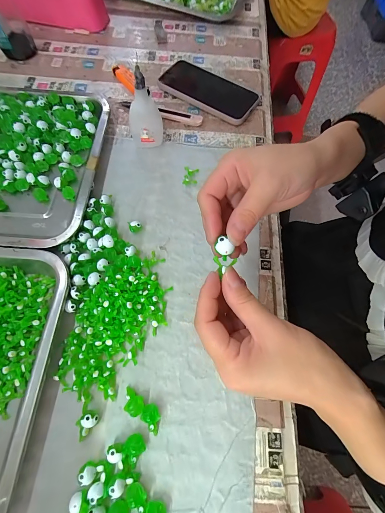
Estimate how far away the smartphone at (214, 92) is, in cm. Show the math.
Edges: (166, 70), (251, 112)
Actual size across the view ~ 15.5 cm
Size in the image = sqrt((251 - 166)**2 + (112 - 70)**2) = 95 px
Focal length ~ 250 px
Depth = focal length * actual size / size in the image = 250 * 15.5 / 95 = 40.8 cm
